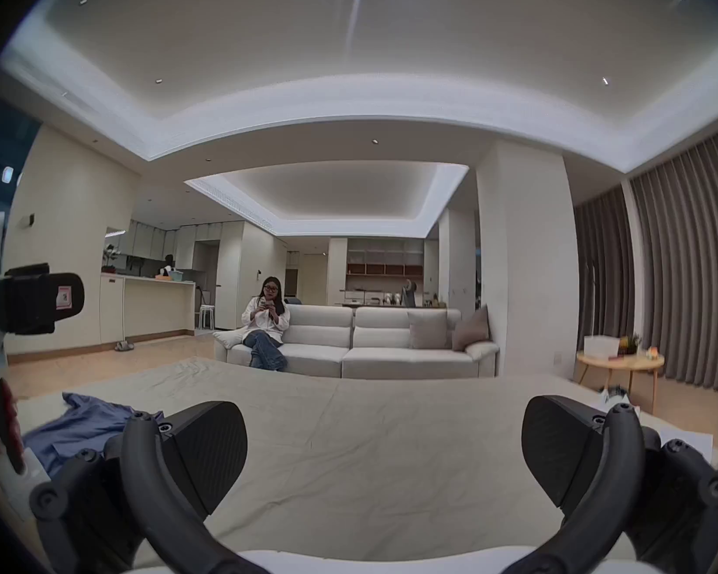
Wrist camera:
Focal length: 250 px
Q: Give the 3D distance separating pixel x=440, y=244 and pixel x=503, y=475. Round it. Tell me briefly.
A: Around 4.4 metres.
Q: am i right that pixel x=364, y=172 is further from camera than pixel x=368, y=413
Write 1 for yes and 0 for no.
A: 1
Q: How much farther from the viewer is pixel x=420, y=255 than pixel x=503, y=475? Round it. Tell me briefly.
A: Something like 5.5 metres.
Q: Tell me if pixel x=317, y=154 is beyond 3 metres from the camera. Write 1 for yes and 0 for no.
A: 0
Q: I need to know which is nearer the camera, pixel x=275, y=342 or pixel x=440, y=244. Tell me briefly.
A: Pixel x=275, y=342, I think.
